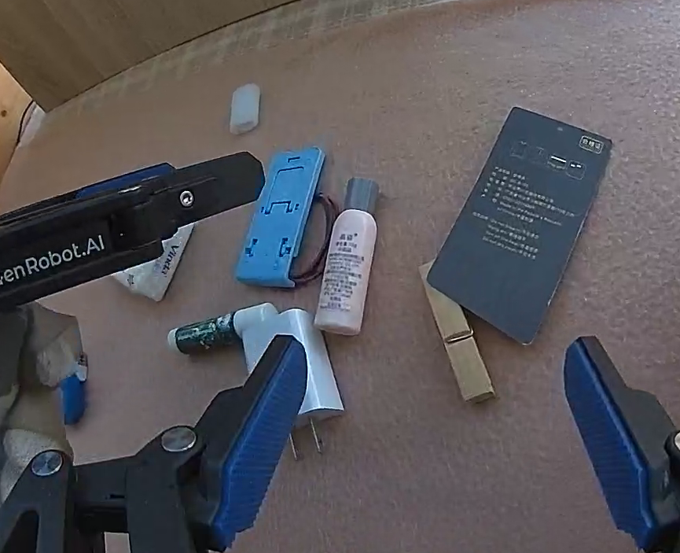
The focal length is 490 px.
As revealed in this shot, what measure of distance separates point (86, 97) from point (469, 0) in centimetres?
44.7

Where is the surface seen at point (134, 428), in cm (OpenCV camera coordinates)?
(-13.2, 9.7, 27.7)

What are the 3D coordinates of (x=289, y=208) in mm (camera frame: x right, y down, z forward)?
(-26, -34, 249)

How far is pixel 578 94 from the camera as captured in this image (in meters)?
0.20

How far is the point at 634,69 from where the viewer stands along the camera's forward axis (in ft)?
0.60

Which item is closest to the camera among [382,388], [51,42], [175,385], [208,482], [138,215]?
[208,482]

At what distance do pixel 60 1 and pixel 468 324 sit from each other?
47.9 centimetres

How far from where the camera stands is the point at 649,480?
62mm

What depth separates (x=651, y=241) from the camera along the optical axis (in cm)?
16.2

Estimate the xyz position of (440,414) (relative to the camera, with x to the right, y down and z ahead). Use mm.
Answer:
(39, 57, 188)

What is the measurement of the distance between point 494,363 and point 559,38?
0.17 m

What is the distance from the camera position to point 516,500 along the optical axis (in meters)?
0.16

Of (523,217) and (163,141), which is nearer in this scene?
(523,217)

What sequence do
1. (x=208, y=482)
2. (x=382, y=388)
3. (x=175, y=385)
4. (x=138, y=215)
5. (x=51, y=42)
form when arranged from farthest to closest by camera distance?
(x=51, y=42)
(x=175, y=385)
(x=382, y=388)
(x=138, y=215)
(x=208, y=482)

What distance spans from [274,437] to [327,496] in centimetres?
12.2

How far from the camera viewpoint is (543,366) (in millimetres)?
172

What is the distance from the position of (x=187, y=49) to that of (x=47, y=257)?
348mm

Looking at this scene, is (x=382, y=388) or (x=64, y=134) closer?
(x=382, y=388)

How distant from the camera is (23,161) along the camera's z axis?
0.54 m

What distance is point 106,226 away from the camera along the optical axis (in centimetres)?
11.8

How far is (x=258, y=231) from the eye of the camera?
25.6 cm

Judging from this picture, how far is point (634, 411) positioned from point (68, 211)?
0.446ft
